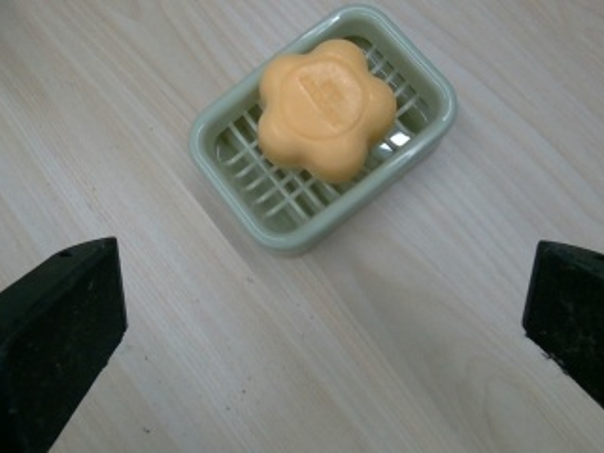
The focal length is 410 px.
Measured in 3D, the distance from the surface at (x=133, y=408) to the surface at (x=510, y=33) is 29.7 centimetres.
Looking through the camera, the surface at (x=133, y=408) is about 21.8 centimetres away.
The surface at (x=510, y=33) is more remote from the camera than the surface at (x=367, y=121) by 5.4 centimetres.
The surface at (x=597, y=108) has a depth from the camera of 22.8 centimetres.
